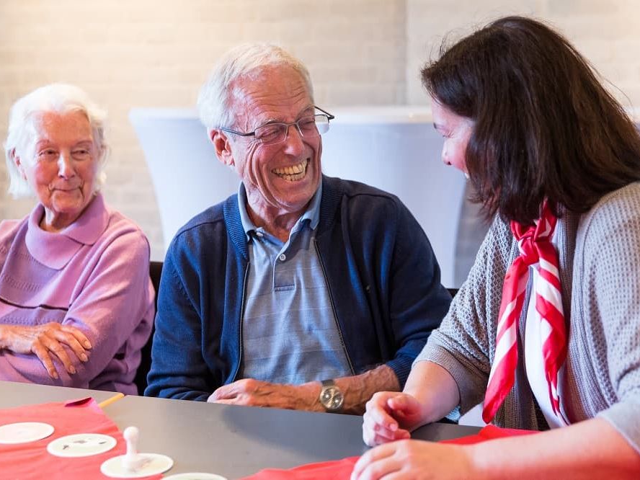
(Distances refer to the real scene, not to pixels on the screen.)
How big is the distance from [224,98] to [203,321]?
48 cm

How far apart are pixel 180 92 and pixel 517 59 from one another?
3326 millimetres

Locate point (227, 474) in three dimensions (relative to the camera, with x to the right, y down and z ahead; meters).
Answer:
(-0.12, 0.30, 1.08)

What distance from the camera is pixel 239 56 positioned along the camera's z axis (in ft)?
5.91

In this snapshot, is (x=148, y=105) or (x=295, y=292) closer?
(x=295, y=292)

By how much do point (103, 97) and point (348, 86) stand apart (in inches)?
51.4

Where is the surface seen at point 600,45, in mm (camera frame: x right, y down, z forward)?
(1166, -810, 3513)

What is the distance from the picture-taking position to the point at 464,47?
1215 mm

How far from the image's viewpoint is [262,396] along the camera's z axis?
1.58m

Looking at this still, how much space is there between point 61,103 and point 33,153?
0.49 feet

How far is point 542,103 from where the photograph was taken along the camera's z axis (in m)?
1.13

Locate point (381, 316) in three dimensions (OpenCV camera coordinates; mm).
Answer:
(129, 160, 1782)

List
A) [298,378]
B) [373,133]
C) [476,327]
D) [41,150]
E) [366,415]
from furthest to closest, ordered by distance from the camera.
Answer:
[373,133] > [41,150] > [298,378] > [476,327] > [366,415]

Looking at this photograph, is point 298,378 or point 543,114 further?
point 298,378

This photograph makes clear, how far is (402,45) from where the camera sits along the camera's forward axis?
159 inches

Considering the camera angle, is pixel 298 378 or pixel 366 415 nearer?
pixel 366 415

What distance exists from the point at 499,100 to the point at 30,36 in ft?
12.7

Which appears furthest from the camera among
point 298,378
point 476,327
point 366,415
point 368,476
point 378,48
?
point 378,48

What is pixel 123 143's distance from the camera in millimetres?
4423

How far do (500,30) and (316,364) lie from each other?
83cm

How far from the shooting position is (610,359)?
1057 millimetres

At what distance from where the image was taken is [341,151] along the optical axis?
3111 millimetres

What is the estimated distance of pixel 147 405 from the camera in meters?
1.37
